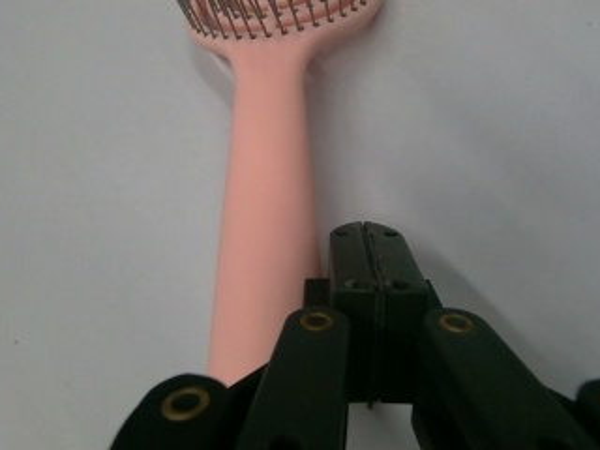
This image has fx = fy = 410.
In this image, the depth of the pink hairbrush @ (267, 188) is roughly 3 in.
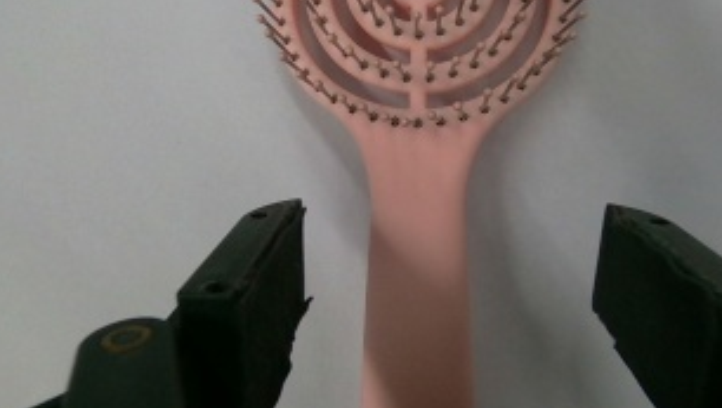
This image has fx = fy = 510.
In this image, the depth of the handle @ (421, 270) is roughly 4 in.
